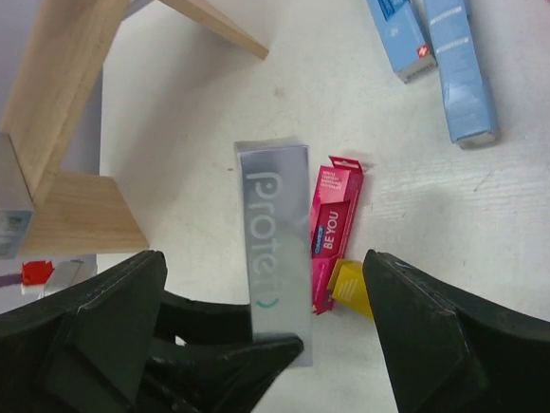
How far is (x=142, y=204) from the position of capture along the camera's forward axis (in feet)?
2.240

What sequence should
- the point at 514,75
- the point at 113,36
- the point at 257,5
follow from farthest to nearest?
the point at 257,5, the point at 113,36, the point at 514,75

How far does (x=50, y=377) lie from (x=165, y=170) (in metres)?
0.598

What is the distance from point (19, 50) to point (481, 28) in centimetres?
79.1

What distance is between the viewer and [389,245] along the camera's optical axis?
1.294 feet

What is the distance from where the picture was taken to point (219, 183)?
56.0 cm

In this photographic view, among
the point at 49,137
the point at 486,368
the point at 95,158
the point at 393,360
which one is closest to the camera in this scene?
the point at 486,368

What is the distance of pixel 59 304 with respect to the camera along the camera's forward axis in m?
0.088

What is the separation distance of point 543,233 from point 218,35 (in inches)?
19.88

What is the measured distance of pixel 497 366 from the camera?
67mm

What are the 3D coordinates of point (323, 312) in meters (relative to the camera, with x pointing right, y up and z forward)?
(0.057, -0.124, 0.436)

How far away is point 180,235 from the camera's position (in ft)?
1.994

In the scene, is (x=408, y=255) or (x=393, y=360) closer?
(x=393, y=360)

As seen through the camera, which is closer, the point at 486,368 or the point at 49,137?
the point at 486,368

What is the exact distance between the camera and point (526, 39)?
1.086ft

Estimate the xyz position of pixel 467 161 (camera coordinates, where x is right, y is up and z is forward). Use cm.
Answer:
(18.1, 4.2, 35.3)

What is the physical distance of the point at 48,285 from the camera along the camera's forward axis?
219mm

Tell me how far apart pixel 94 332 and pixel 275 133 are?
43.0cm

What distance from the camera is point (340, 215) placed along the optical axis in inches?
16.17

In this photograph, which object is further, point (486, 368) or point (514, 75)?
point (514, 75)

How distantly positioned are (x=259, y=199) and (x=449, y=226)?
8.47 inches

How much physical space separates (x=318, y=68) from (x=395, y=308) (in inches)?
15.79

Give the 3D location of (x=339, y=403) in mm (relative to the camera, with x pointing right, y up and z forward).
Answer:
(72, -220, 416)
